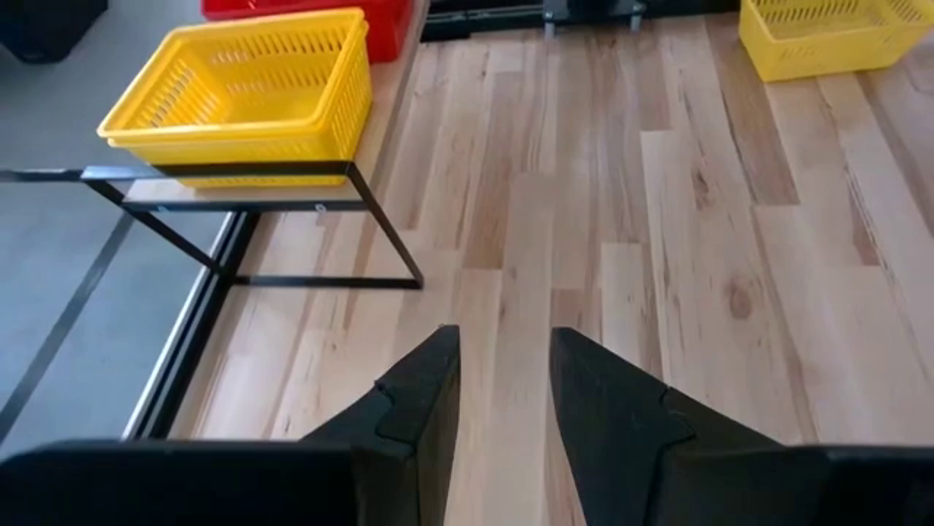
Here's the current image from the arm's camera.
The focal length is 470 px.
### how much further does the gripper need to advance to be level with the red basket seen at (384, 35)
0.316 m

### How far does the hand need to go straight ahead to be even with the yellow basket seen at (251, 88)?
0.303 m

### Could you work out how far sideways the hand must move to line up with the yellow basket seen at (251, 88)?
left by 0.185 m

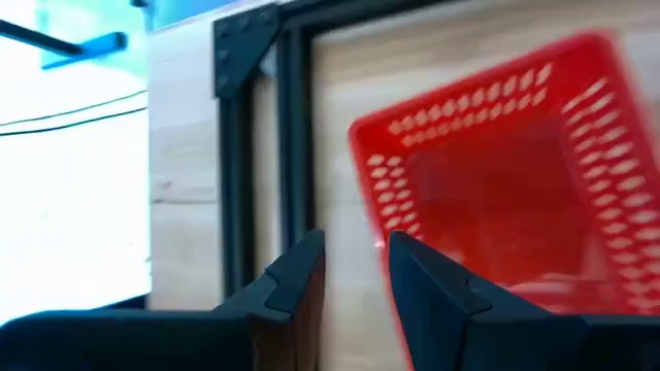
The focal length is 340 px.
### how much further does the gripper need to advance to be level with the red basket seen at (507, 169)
0.086 m

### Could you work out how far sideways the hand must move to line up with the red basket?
right by 0.090 m

